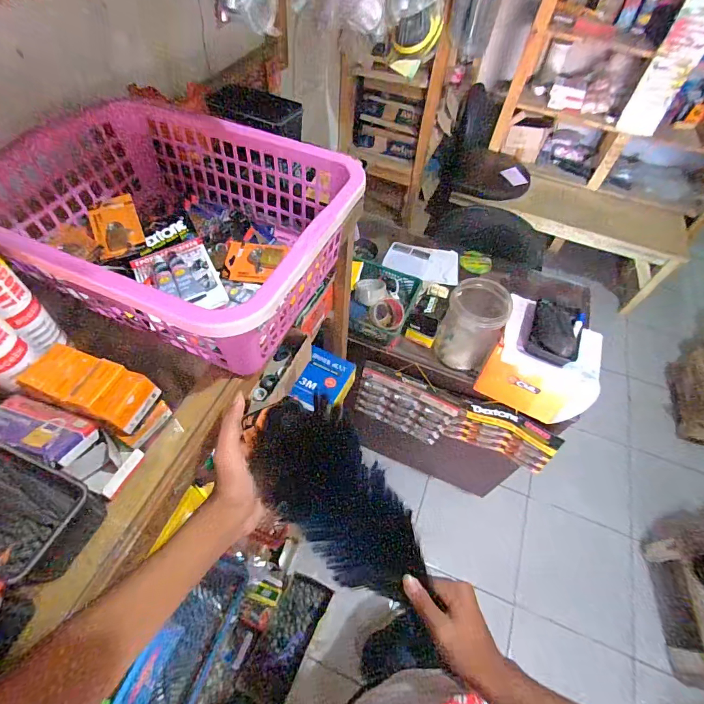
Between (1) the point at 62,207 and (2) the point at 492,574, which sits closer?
(1) the point at 62,207

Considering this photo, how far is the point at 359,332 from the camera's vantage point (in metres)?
1.079

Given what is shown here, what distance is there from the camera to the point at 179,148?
1.914 ft

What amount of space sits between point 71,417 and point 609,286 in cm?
265.2

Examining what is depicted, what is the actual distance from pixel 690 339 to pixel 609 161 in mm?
1067

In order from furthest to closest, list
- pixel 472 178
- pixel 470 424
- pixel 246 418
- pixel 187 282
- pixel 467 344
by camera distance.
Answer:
pixel 472 178
pixel 470 424
pixel 467 344
pixel 187 282
pixel 246 418

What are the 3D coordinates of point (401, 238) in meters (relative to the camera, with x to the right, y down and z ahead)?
(0.235, -0.534, 1.816)

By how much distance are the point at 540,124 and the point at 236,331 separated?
2.506m

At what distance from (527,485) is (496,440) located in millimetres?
555

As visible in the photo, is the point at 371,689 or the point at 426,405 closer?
the point at 371,689

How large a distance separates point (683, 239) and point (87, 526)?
9.242 feet

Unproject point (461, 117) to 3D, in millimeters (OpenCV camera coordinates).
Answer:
(589, -1263, 2086)

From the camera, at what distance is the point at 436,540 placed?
5.659 ft

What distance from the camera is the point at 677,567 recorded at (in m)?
1.297

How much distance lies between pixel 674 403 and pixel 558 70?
1.838 meters

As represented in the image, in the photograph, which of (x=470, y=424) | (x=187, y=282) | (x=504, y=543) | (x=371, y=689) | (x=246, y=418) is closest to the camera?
(x=246, y=418)

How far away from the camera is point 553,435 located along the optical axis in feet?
3.368

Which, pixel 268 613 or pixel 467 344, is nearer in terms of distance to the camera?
pixel 467 344

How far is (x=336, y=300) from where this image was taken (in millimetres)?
902

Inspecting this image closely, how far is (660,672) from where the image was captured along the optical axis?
4.306 feet

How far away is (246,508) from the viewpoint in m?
0.385

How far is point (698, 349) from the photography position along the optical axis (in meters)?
2.054

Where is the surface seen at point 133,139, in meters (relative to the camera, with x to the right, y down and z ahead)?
(-0.334, -0.326, 0.594)
